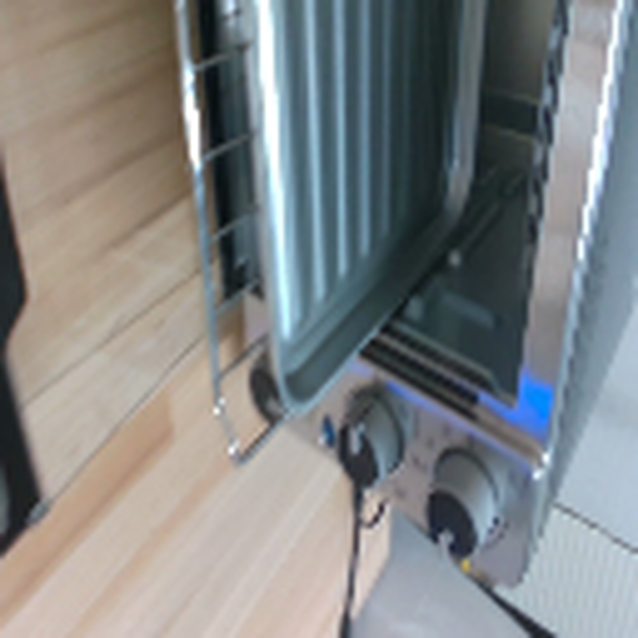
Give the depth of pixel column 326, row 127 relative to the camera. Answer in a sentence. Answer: The camera is 29.9 cm from pixel column 326, row 127.
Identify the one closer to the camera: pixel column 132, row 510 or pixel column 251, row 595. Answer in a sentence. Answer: Pixel column 132, row 510 is the nearer one.
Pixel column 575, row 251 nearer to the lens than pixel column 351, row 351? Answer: yes
